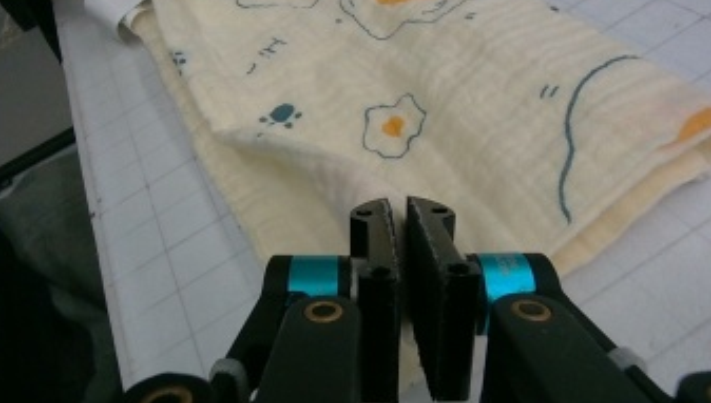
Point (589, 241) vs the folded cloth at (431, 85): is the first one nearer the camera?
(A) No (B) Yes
(B)

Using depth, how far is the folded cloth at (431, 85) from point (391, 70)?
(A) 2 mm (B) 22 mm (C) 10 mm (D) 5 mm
(B)

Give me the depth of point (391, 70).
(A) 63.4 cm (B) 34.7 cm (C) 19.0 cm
(C)

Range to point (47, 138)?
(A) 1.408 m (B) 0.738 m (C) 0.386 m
(A)

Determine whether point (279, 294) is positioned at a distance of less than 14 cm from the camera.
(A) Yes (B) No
(A)

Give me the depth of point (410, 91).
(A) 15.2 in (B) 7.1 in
(B)

